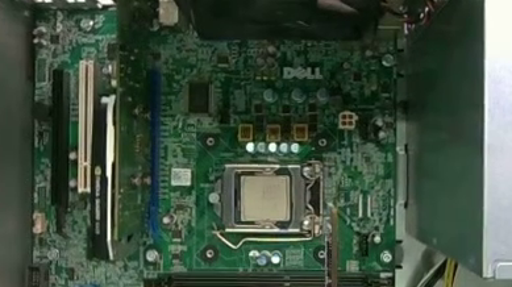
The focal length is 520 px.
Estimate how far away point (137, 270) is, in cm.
34.8
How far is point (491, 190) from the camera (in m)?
0.209
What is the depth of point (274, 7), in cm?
24.7
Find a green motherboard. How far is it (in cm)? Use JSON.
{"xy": [211, 171], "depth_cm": 34.9}
